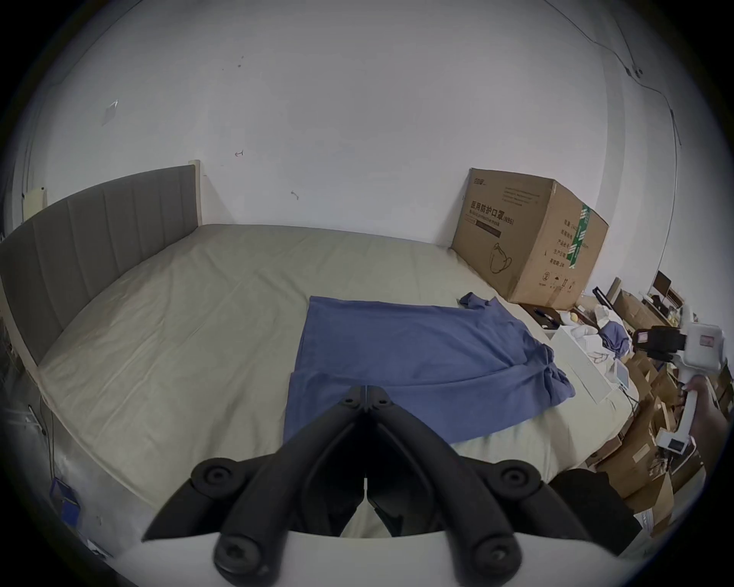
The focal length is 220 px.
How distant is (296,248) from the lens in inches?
31.80

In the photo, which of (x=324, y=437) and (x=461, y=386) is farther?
(x=461, y=386)

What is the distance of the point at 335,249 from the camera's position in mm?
852

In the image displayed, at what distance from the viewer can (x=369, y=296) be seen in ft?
1.921

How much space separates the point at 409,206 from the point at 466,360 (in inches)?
36.04

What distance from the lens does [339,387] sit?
32.9cm

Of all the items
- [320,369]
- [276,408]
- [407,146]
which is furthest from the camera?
[407,146]

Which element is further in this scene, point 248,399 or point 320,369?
point 320,369

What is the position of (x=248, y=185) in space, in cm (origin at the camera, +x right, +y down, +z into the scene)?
(-63.0, -58.0, 94.8)

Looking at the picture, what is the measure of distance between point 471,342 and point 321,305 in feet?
1.229

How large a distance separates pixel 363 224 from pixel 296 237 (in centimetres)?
39.1

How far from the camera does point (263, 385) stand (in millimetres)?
303

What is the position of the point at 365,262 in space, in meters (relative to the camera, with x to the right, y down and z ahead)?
(-0.008, -0.115, 0.782)

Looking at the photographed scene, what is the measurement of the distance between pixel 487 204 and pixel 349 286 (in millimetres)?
796

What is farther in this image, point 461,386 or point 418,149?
point 418,149

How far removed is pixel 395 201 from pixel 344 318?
2.737 ft

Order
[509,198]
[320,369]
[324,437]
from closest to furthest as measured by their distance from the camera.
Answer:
[324,437], [320,369], [509,198]

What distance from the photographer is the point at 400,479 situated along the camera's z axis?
62mm

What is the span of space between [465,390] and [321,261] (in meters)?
0.588

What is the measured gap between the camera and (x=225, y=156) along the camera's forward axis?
0.840 meters

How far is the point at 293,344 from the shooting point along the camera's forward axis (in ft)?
1.291

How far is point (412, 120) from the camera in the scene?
852mm

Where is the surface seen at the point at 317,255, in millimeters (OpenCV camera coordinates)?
(-185, -144, 774)
